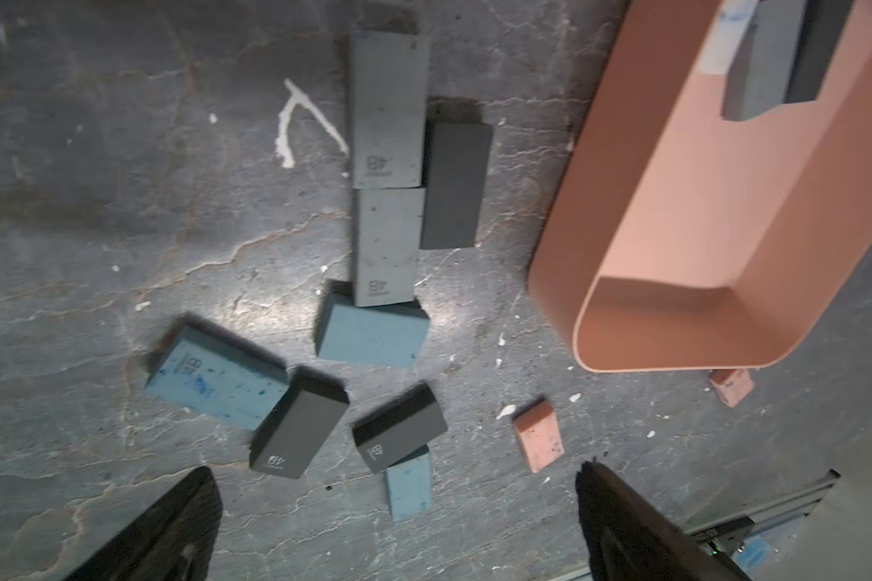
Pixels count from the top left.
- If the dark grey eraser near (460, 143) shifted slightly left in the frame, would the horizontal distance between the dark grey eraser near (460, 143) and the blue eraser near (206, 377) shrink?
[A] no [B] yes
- [B] yes
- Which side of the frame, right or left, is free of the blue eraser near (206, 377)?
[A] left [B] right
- [B] right
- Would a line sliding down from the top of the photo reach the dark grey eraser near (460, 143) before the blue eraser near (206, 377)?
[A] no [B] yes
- [B] yes
